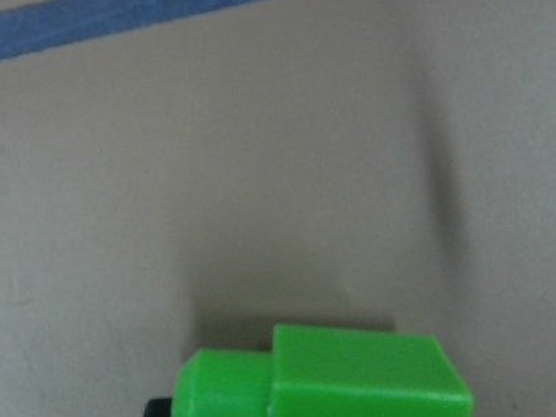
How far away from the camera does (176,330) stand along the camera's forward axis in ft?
0.51

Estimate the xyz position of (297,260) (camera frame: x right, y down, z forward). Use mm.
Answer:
(5, 13, 154)

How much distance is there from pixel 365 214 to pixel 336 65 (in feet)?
0.12

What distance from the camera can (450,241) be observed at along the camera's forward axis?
0.511ft

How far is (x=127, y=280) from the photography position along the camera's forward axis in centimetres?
15.2

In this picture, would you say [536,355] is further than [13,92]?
Yes

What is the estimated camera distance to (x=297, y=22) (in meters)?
0.14

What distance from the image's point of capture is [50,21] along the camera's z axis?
13.9 cm

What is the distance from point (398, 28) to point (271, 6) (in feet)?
0.10

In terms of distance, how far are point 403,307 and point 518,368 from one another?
3.4 cm

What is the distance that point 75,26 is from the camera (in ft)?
0.46

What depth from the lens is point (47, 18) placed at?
5.48 inches

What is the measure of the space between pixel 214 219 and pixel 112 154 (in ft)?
0.09

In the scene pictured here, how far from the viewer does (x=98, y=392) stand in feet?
0.52

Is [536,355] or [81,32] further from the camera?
[536,355]

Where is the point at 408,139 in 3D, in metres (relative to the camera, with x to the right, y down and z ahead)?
(0.030, -0.016, 0.150)

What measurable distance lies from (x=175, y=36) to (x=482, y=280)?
0.09 meters

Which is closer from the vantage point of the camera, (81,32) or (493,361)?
(81,32)

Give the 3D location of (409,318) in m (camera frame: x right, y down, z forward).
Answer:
(0.032, 0.027, 0.159)

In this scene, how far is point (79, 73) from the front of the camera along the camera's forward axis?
142mm
